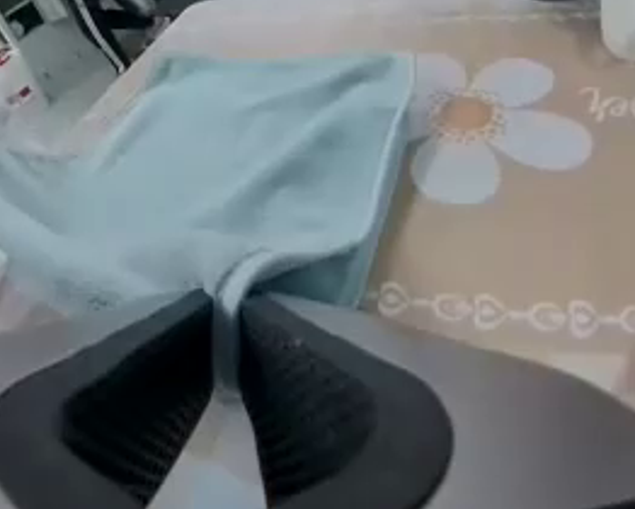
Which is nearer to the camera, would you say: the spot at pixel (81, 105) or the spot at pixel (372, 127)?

It's the spot at pixel (372, 127).

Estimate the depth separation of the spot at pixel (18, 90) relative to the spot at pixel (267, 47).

About 137.1cm.

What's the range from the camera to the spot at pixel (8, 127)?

Close to 191.0cm.

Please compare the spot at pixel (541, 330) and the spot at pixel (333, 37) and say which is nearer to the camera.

The spot at pixel (541, 330).

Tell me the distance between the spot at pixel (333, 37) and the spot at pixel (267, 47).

Close to 8.4cm.

